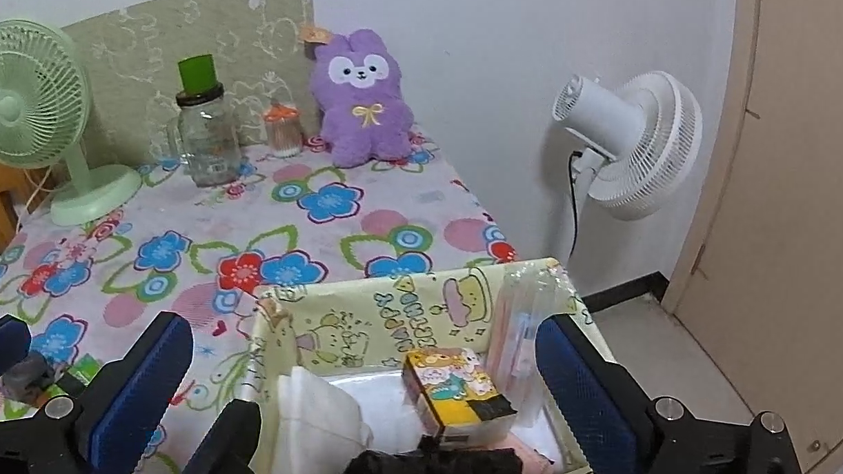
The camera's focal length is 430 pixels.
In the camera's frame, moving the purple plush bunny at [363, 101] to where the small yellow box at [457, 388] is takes 0.055 meters to the right, 0.251 meters down and 0.370 meters back.
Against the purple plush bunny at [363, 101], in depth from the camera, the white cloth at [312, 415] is closer.
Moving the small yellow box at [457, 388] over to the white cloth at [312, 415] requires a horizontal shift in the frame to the left.
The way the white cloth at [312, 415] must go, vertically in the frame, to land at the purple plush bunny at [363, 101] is up.
